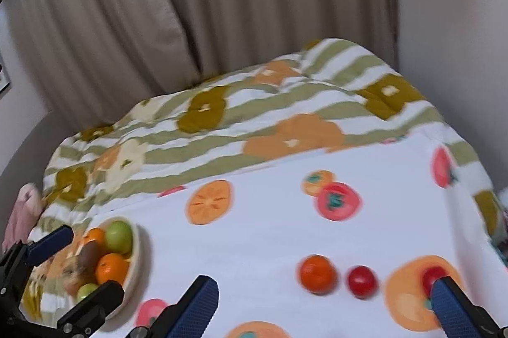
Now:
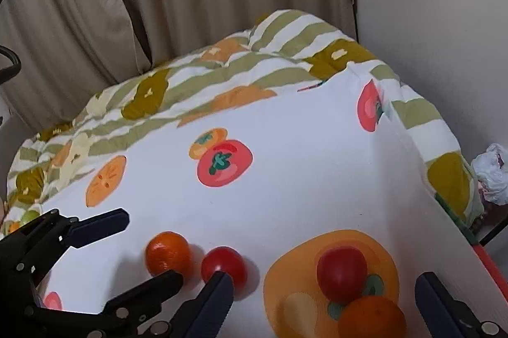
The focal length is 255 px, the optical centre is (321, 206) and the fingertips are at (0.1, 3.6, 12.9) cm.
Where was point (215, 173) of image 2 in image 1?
[333, 209]
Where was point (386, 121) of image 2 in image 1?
[457, 184]
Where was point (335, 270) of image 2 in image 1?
[431, 280]
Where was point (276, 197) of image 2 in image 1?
[386, 232]
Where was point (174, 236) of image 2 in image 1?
[323, 258]
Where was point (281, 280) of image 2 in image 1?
[396, 286]
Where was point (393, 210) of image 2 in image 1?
[464, 246]
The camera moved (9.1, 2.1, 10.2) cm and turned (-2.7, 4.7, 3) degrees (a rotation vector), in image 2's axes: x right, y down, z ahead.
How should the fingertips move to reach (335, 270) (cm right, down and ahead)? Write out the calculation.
Match in image 1: (431, 280)
Lens distortion: too large to triangulate
Depth by eye ~ 14.2 cm
Right of the camera = (x - centre x) * depth / focal length = (335 - 321) * 14.2 / 255 = 0.8 cm
Down from the camera = (y - centre y) * depth / focal length = (270 - 206) * 14.2 / 255 = 3.6 cm
From the fingertips = (right, down, depth) - fingertips = (0.8, 3.6, 14.2) - (0.1, 3.6, 12.9) = (0.7, 0.0, 1.3) cm
Would closing now pinch that exact spot? maybe
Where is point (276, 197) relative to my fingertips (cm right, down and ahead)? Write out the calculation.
Match in image 1: (386, 232)
Lens distortion: small
Corrected for the turn = (386, 232) rotated by (2.7, -4.7, -3) degrees = (365, 217)
Parallax in x = 365 - 276 = 89 px
Pixels from centre = 365 - 321 = 44 px
Depth = (focal length * move right - pixels from centre * move ahead) / parallax = (255 * 9.1 - 44 * 10.2) / 89 = (2320.5 - 448.8) / 89 = 1871.7 / 89 = 21.0 cm
Right of the camera = (x - centre x) * depth / focal length = (276 - 321) * 21.0 / 255 = -3.7 cm
Down from the camera = (y - centre y) * depth / focal length = (197 - 206) * 21.0 / 255 = -0.7 cm
From the fingertips = (right, down, depth) - fingertips = (-3.7, -0.7, 21.0) - (0.1, 3.6, 12.9) = (-3.8, -4.3, 8.1) cm
Would closing now pinch that exact spot? no
